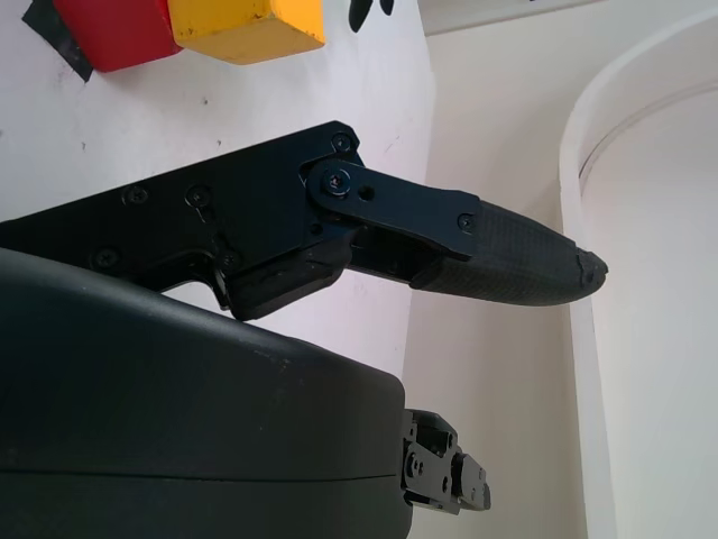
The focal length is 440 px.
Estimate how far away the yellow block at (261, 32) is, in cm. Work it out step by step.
Actual size: about 5.9 cm
Edges: (173, 32), (322, 32)
Apparent size = 322 - 173 = 149 px
Distance = focal length * actual size / apparent size = 440 * 5.9 / 149 = 17.4 cm
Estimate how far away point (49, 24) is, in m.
0.171
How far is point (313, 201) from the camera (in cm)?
8.7
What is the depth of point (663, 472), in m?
0.578
